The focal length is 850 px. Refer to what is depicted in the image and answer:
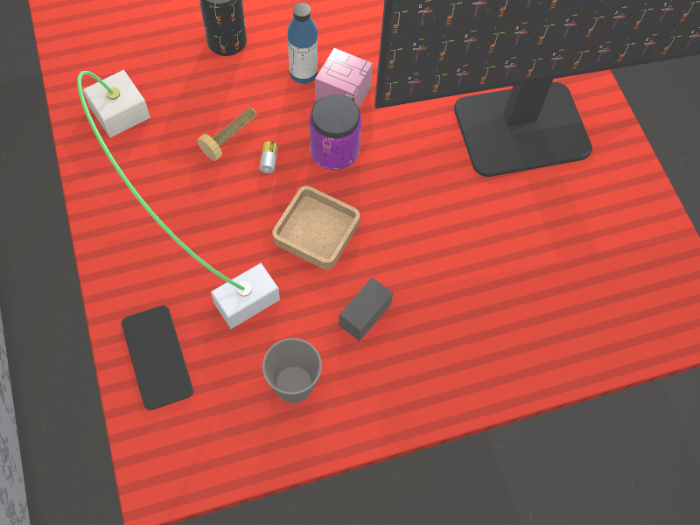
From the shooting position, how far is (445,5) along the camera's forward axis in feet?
3.852

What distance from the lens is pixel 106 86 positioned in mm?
1440

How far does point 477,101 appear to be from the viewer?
1.539 meters

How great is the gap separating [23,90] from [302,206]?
1418 millimetres

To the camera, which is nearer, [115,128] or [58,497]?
[115,128]

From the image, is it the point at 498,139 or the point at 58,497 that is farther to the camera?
the point at 58,497

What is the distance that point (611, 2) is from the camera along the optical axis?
4.096ft

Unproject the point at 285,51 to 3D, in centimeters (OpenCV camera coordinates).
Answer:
(-12.1, -39.6, 158.7)

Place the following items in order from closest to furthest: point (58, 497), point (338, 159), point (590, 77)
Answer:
point (338, 159) < point (590, 77) < point (58, 497)

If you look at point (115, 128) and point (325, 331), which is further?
point (115, 128)

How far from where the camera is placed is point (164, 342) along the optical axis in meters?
1.322

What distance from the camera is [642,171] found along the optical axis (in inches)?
58.90

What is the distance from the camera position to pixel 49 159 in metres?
2.380

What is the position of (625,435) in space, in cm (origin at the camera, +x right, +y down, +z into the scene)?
(68.0, 42.7, 209.1)

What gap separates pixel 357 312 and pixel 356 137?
0.998 feet

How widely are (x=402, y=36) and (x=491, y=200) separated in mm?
371

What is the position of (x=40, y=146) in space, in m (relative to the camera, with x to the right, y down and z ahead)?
(-0.877, -0.329, 2.398)

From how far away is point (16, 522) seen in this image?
1.857 m

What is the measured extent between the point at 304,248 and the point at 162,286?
241mm

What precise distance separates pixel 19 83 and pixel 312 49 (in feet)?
4.482

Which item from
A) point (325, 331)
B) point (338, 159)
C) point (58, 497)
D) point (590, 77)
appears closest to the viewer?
point (325, 331)

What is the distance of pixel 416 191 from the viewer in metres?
1.464

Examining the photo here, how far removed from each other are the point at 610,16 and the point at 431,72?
0.918ft
